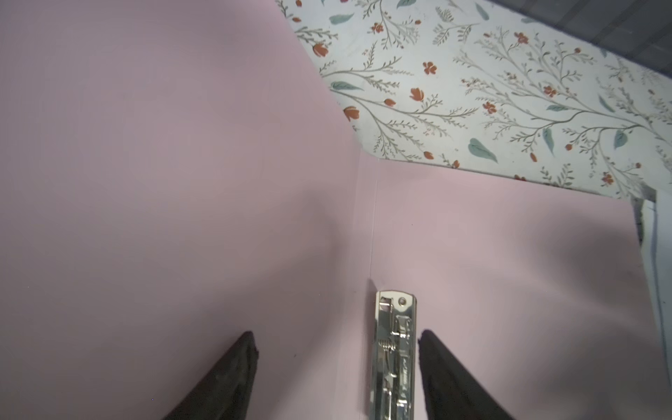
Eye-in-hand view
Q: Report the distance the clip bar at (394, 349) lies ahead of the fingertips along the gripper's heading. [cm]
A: approximately 4.1 cm
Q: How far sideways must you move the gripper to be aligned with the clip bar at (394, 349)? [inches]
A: 1.6 in to the right
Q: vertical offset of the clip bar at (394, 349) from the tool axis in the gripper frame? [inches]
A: 2.5 in down
